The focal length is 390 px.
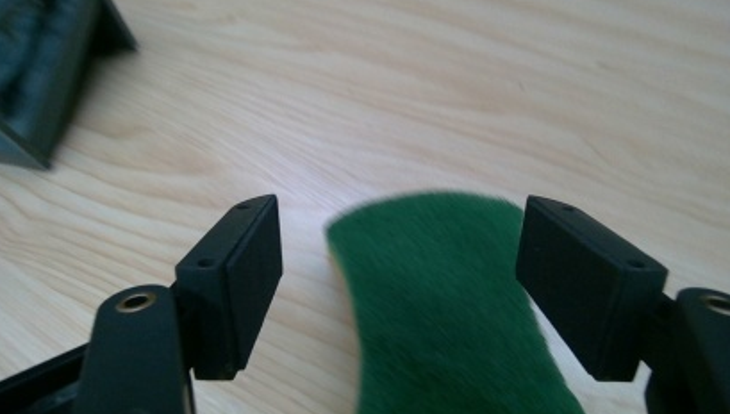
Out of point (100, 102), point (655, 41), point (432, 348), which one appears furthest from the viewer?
point (655, 41)

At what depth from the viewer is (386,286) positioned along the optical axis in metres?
0.141

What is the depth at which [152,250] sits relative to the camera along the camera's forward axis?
0.172 m

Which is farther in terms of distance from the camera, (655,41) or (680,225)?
(655,41)

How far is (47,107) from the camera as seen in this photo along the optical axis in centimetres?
19.0

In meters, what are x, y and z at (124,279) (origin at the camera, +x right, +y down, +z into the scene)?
(-0.103, 0.031, 0.165)

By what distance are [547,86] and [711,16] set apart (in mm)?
135

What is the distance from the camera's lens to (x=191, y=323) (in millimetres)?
71

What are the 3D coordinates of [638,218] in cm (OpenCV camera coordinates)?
(12.7, 0.5, 17.7)

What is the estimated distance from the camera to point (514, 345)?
128mm

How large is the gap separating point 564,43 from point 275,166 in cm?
19.2

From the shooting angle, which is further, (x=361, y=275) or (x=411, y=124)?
(x=411, y=124)

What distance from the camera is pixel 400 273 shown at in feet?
0.467

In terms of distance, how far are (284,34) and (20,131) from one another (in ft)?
0.479

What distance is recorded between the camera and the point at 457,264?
0.442ft

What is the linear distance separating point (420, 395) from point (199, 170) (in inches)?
5.70

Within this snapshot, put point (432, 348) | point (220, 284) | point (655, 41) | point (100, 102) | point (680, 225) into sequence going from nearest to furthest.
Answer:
point (220, 284)
point (432, 348)
point (680, 225)
point (100, 102)
point (655, 41)

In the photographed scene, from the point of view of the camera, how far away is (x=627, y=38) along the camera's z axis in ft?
0.786

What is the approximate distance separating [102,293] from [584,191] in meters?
0.221

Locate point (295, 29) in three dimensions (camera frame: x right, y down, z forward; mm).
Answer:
(-44, -113, 246)

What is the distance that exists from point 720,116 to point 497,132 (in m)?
0.123

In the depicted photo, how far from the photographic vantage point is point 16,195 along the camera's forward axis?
18.7 centimetres

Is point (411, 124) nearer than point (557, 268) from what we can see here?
No
